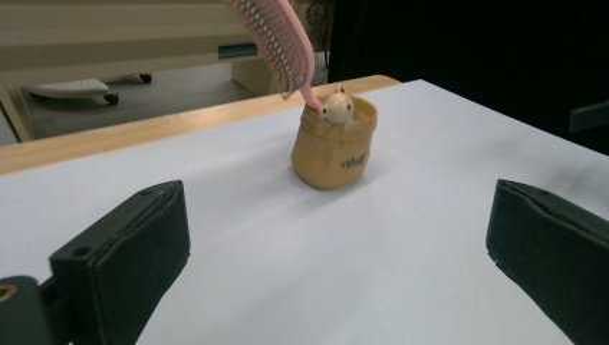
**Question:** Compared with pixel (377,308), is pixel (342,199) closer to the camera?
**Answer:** No

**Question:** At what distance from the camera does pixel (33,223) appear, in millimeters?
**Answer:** About 253 mm

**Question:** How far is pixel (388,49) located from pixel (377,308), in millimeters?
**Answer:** About 1428 mm

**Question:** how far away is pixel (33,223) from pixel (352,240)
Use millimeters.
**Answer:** About 266 mm

